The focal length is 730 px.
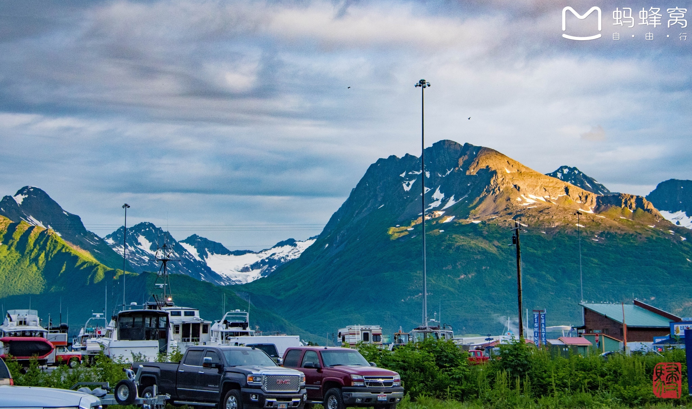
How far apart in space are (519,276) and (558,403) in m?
25.1

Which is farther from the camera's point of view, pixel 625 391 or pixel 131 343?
pixel 131 343

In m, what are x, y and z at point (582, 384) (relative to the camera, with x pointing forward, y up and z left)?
(28.69, -7.05, -9.26)

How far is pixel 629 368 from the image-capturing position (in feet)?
96.8

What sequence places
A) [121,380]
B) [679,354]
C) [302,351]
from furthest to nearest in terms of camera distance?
[679,354]
[302,351]
[121,380]

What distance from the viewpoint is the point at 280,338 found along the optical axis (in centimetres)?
4412

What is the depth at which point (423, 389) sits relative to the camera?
97.0ft

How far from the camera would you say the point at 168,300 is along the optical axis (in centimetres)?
6206

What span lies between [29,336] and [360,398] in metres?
31.8

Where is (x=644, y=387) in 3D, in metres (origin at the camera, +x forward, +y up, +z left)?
(27.83, -6.96, -11.33)

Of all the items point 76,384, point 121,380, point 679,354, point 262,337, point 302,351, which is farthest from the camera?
point 262,337

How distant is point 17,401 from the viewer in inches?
480

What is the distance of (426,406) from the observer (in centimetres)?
2528

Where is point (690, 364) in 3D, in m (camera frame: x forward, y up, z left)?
(20.00, -4.38, -9.40)

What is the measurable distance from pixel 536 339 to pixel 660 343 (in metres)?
9.80

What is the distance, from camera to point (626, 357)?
1239 inches

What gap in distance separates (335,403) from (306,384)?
1495 mm

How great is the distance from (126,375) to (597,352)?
795 inches

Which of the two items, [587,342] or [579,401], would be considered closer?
[579,401]

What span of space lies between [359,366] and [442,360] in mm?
7517

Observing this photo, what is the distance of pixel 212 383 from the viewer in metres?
22.0

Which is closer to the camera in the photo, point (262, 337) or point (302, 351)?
point (302, 351)

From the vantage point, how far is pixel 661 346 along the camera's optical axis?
57.8 meters
